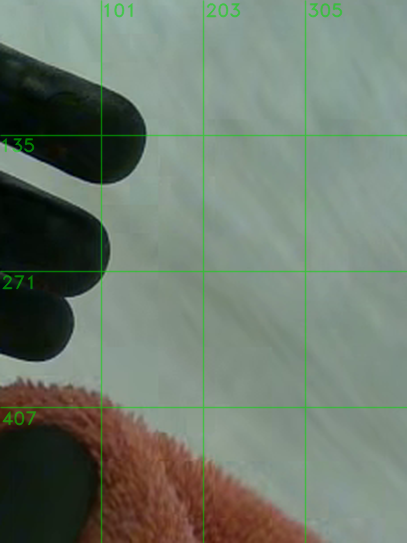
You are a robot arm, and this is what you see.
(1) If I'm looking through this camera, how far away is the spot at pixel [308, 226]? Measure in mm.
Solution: 632 millimeters
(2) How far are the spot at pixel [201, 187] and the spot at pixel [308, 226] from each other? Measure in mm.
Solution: 100 millimeters
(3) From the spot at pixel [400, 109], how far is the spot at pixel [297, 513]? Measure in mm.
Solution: 371 millimeters
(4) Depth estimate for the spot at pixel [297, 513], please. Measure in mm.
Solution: 663 millimeters
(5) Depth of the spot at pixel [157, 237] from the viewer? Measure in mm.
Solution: 654 millimeters
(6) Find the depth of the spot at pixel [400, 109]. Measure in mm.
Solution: 609 millimeters
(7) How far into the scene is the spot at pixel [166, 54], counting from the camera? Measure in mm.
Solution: 634 millimeters
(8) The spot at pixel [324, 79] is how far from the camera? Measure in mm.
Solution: 616 millimeters
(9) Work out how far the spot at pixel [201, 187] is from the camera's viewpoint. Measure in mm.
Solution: 643 millimeters
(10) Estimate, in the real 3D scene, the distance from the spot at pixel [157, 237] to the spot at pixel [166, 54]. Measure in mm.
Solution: 158 millimeters
